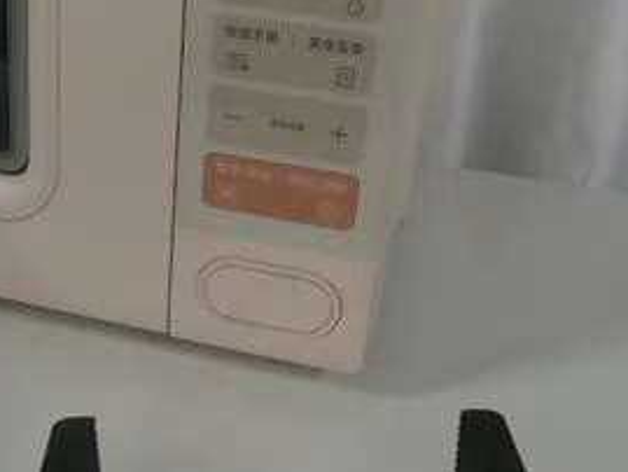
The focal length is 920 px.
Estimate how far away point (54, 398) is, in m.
0.363
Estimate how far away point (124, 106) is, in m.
0.350
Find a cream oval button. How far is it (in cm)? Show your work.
Pixel: (269, 295)
Edge pixels: (198, 283), (340, 309)
Apparent size = √((340 − 198)² + (309 − 283)²) = 144 px
True size ≈ 5.7 cm
Distance from the camera = focal length × true size ÷ apparent size = 920 × 5.7 ÷ 144 = 36.4 cm
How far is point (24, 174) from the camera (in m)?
0.376
